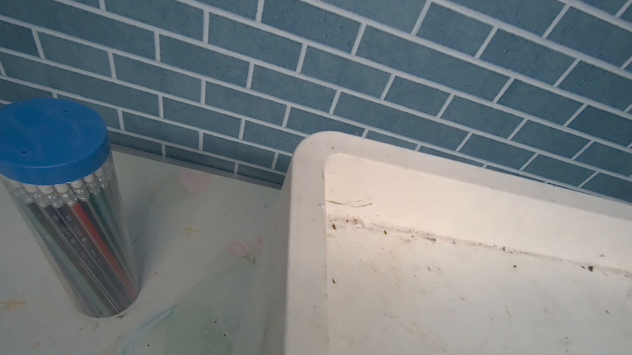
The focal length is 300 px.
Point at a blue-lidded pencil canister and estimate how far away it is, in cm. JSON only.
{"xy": [43, 138], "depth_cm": 19.5}
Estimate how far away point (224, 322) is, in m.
0.356
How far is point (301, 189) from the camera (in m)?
0.119
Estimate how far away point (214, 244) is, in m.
0.414
